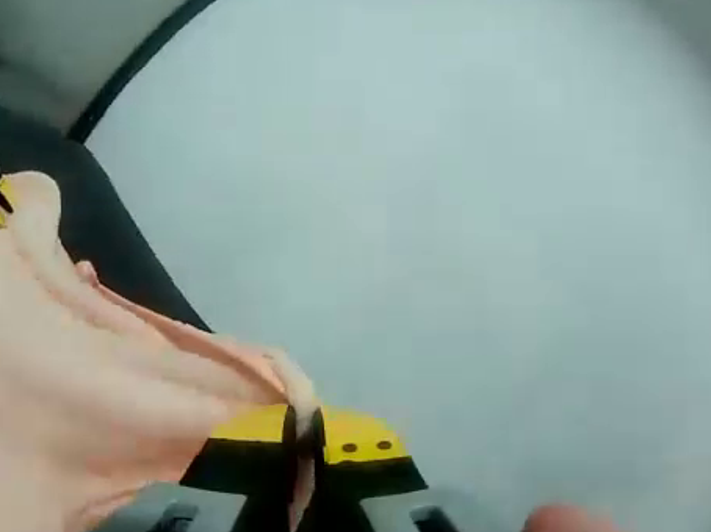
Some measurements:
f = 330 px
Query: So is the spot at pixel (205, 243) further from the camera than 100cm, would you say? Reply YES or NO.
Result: NO
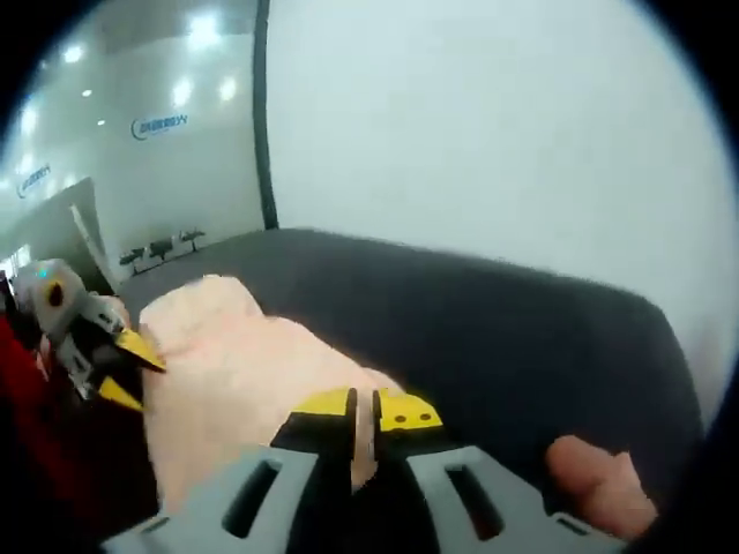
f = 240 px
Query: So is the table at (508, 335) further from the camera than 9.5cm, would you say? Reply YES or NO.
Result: YES
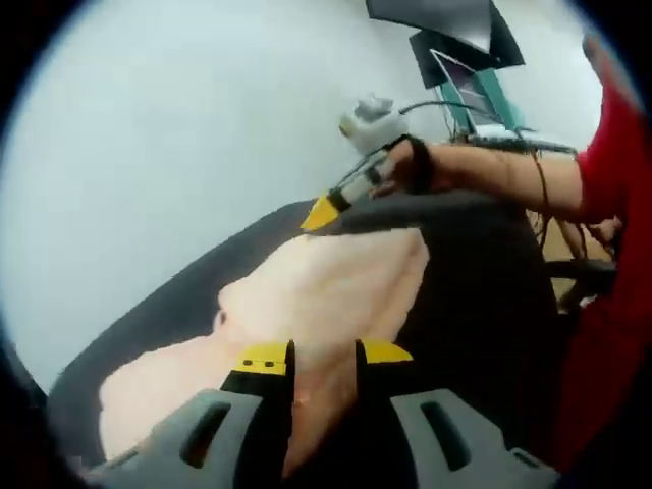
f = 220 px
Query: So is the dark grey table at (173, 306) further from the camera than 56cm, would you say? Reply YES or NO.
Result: NO
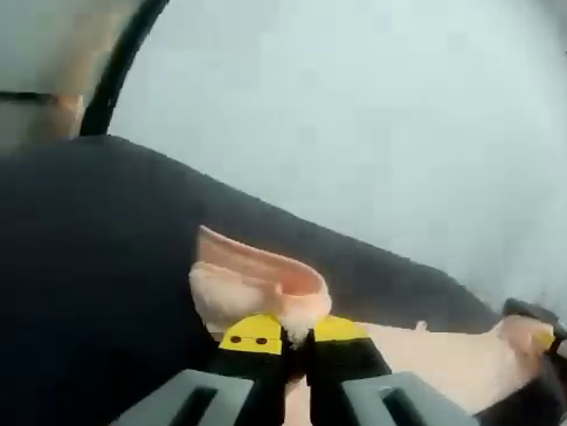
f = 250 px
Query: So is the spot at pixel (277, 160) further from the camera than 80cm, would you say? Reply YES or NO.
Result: NO
